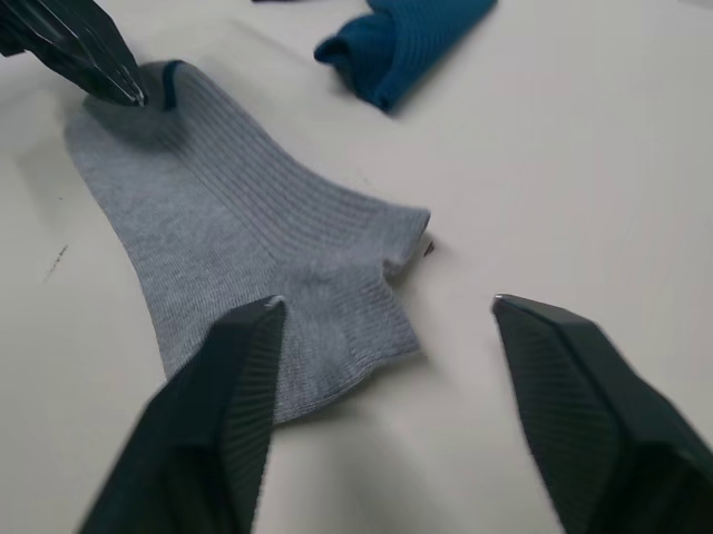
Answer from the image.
What depth would a depth sensor at the camera report for the spot at pixel column 77, row 127?
23.9 cm
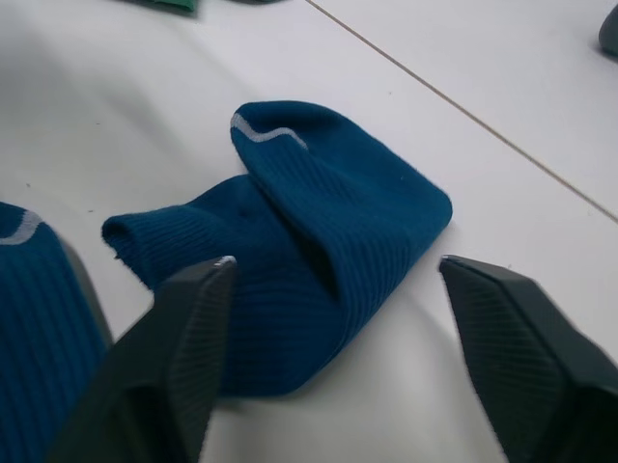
What depth would a depth sensor at the camera report for the spot at pixel column 249, row 173?
15.0 cm
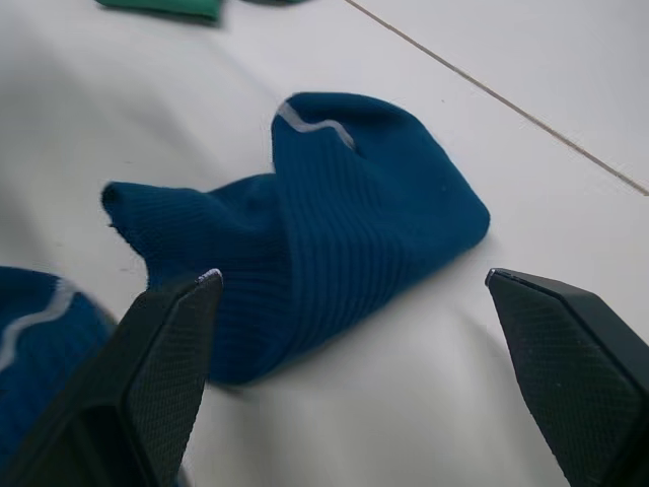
What depth would a depth sensor at the camera report for the spot at pixel column 202, row 339?
8.6 cm
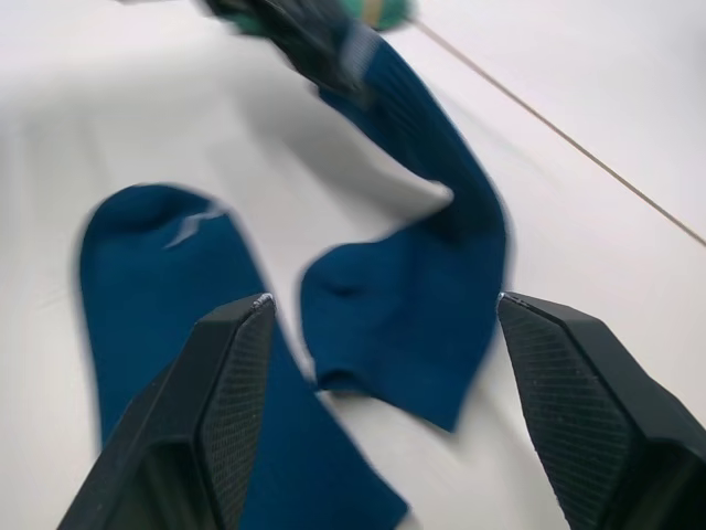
What depth would a depth sensor at the camera report for the spot at pixel column 596, row 383?
6.6 cm
